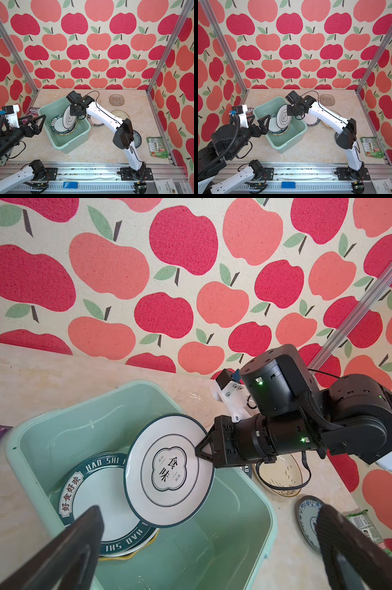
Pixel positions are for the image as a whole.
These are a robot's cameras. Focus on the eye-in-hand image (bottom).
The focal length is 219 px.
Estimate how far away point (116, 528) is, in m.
0.39
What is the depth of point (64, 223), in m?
0.49
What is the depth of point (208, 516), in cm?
47.1
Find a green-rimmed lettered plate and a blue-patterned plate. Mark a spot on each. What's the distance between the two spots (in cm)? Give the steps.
Green-rimmed lettered plate: pixel (92, 493), depth: about 41.2 cm
Blue-patterned plate: pixel (307, 516), depth: about 62.1 cm
Gap across the image: about 52.1 cm
Depth gap = 62.1 - 41.2 = 20.9 cm
Distance = sqrt(gap across the image^2 + depth gap^2) = sqrt(52.1^2 + 20.9^2) = 56.1 cm
